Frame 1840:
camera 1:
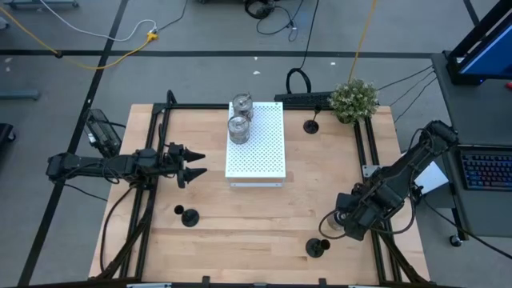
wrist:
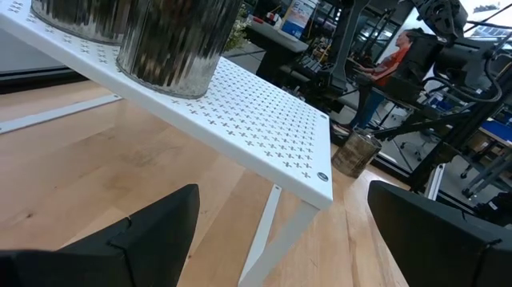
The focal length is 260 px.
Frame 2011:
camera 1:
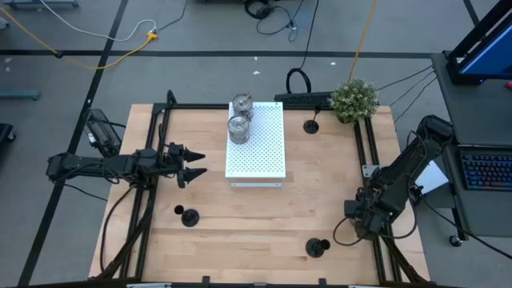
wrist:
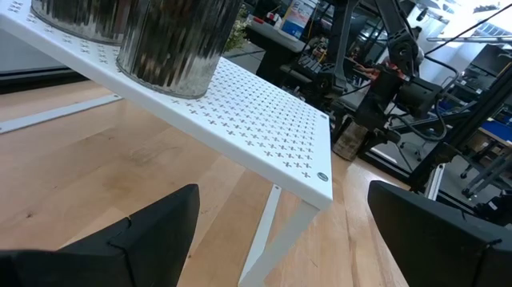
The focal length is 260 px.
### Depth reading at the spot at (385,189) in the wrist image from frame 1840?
9.4 cm

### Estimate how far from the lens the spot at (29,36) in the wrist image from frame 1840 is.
19.2 cm

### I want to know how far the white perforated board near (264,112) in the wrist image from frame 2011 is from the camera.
26.4 cm

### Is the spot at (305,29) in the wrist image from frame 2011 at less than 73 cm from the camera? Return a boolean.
false

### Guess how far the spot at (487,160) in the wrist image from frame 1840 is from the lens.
351.5 cm

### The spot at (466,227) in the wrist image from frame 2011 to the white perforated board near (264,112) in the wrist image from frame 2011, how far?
21.2 cm

